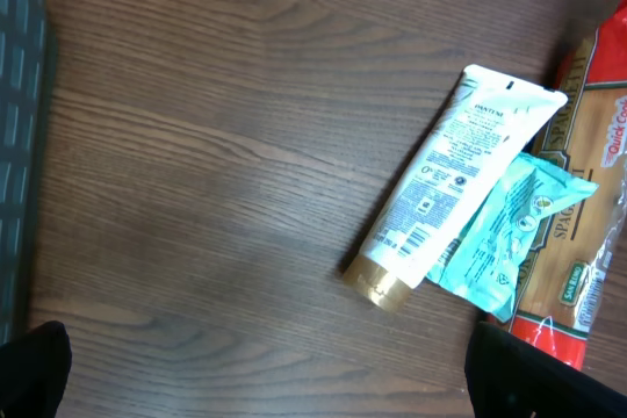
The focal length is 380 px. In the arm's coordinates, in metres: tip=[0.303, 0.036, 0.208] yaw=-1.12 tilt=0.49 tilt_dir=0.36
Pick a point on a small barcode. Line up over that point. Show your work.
Small barcode: pixel (416, 238)
Going straight down, the gripper lands at: (247, 259)
Offset right in the picture ≈ 0.121 m
Offset up in the picture ≈ 0.020 m
Picture right, in the arm's axes = (cos(yaw), sin(yaw)) = (cos(-1.12), sin(-1.12)) = (0.436, -0.900)
Picture up, in the arm's axes = (-sin(yaw), cos(yaw)) = (0.900, 0.436)
Move = offset right × picture right + offset up × picture up = 0.121 × (0.436, -0.900) + 0.020 × (0.900, 0.436) = (0.071, -0.100) m
Target = tip + move = (0.303, 0.036) + (0.071, -0.100) = (0.374, -0.064) m
Length of the move = √(0.071² + (-0.100)²) = 0.123 m
Lined up already (within 0.02 m)? 0.123 ≥ 0.02, so no
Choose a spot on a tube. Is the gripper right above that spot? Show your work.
Tube: pixel (501, 108)
Going straight down, the gripper lands at: (247, 259)
Offset right in the picture ≈ 0.193 m
Offset up in the picture ≈ 0.120 m
Picture right, in the arm's axes = (cos(yaw), sin(yaw)) = (cos(-1.12), sin(-1.12)) = (0.436, -0.900)
Picture up, in the arm's axes = (-sin(yaw), cos(yaw)) = (0.900, 0.436)
Move = offset right × picture right + offset up × picture up = 0.193 × (0.436, -0.900) + 0.120 × (0.900, 0.436) = (0.192, -0.121) m
Target = tip + move = (0.303, 0.036) + (0.192, -0.121) = (0.495, -0.085) m
Length of the move = √(0.192² + (-0.121)²) = 0.227 m
Lined up (within 0.02 m)? 0.227 ≥ 0.02, so no
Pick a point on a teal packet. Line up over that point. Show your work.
Teal packet: pixel (537, 189)
Going straight down, the gripper lands at: (247, 259)
Offset right in the picture ≈ 0.214 m
Offset up in the picture ≈ 0.057 m
Picture right, in the arm's axes = (cos(yaw), sin(yaw)) = (cos(-1.12), sin(-1.12)) = (0.436, -0.900)
Picture up, in the arm's axes = (-sin(yaw), cos(yaw)) = (0.900, 0.436)
Move = offset right × picture right + offset up × picture up = 0.214 × (0.436, -0.900) + 0.057 × (0.900, 0.436) = (0.145, -0.168) m
Target = tip + move = (0.303, 0.036) + (0.145, -0.168) = (0.448, -0.132) m
Length of the move = √(0.145² + (-0.168)²) = 0.222 m
Lined up already (within 0.02 m)? 0.222 ≥ 0.02, so no
